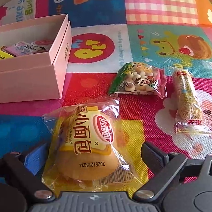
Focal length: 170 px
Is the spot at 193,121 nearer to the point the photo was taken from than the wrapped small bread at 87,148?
No.

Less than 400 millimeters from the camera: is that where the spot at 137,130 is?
Yes.

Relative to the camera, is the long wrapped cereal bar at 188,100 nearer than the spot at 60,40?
Yes.

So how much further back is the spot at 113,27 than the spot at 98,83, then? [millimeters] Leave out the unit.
138

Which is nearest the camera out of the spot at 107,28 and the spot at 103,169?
spot at 103,169

